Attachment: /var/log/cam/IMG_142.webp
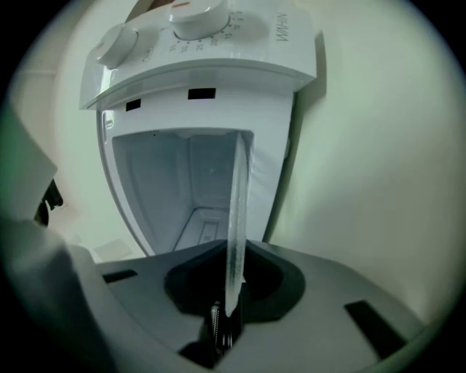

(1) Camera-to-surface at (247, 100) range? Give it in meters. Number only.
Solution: 0.076
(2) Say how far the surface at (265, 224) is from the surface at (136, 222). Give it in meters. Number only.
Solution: 0.209
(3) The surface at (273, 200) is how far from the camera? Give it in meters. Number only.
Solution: 0.116
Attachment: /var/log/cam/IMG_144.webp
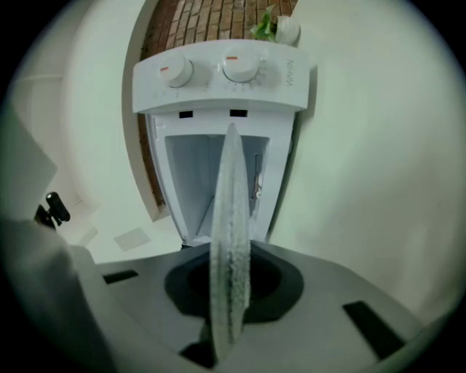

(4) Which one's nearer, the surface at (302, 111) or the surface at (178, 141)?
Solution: surface at (302, 111)
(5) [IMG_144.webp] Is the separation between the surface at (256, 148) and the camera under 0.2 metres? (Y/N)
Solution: N
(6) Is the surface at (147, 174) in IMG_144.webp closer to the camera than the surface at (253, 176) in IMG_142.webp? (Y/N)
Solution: N
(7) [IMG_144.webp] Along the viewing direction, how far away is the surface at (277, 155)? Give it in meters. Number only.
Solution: 0.163
